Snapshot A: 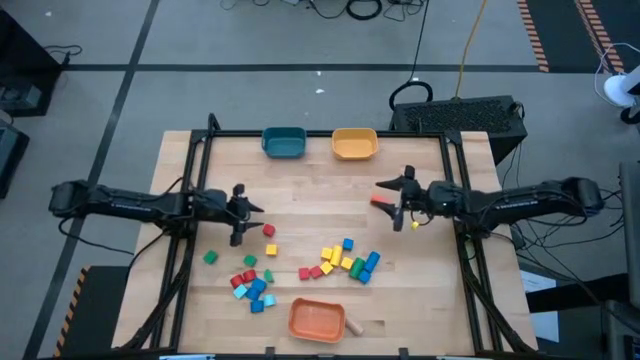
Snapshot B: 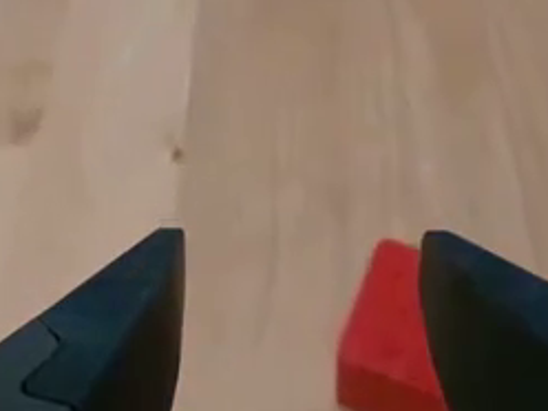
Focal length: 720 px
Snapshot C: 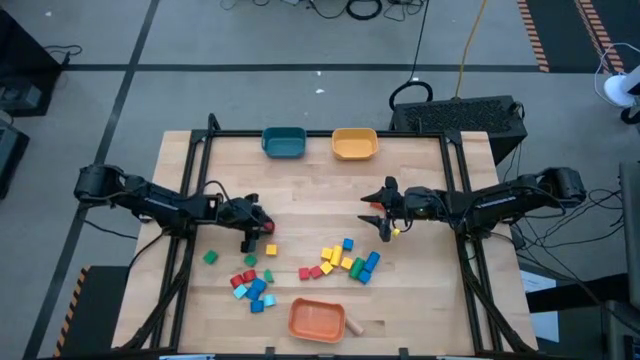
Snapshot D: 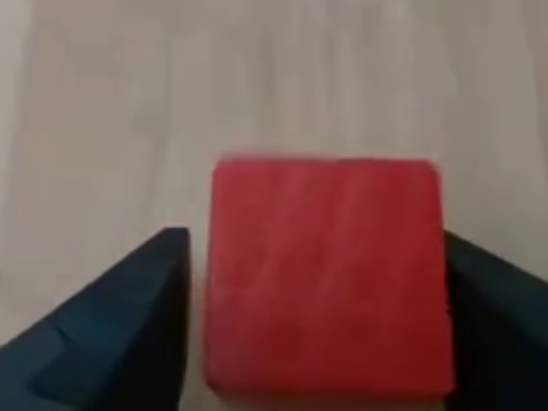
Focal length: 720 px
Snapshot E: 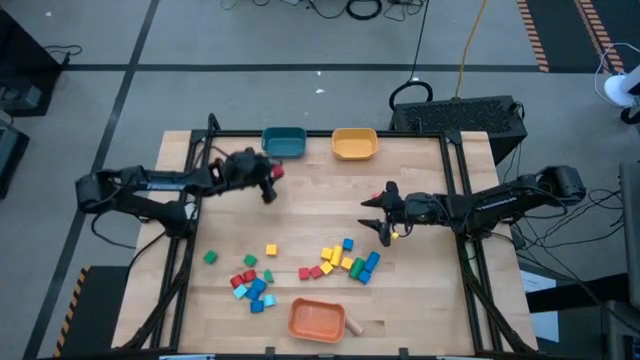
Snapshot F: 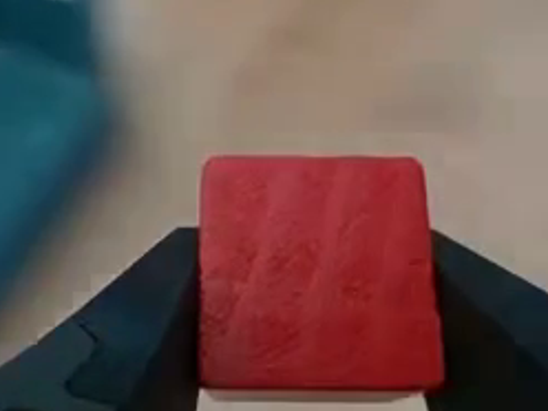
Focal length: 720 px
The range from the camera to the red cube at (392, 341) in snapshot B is 14.6 cm.
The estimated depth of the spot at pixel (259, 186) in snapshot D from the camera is 9.4 cm.
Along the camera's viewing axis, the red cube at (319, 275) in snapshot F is 9.0 cm out.
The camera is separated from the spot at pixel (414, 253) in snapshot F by 9.2 cm.
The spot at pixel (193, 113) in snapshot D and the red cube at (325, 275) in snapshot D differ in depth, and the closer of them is the red cube at (325, 275) in snapshot D.
